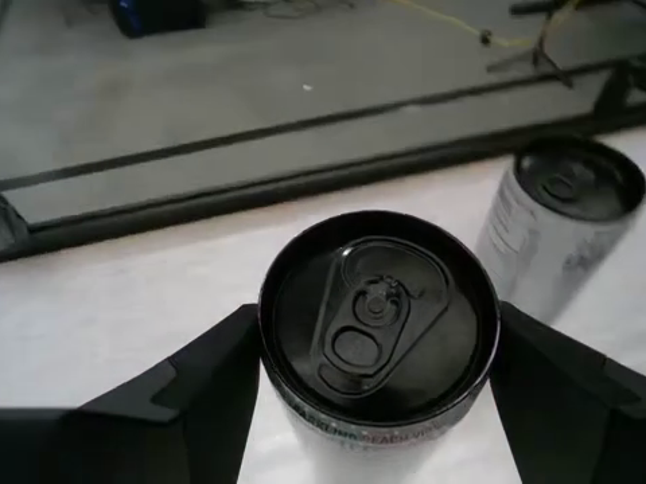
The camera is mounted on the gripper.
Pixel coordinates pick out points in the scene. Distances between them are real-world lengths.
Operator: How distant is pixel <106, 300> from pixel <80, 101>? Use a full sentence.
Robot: Measured point to point, pixel <80, 101> and pixel <106, 300> are 2.0 meters apart.
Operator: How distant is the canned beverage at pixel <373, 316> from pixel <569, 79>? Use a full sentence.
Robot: Measured point to point, pixel <569, 79> and the canned beverage at pixel <373, 316> are 2.3 meters apart.
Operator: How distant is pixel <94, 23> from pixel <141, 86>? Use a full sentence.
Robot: Measured point to point, pixel <141, 86> and pixel <94, 23> are 0.8 meters apart.
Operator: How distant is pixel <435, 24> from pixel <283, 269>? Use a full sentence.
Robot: Measured point to point, pixel <283, 269> and pixel <435, 24> are 2.6 meters apart.
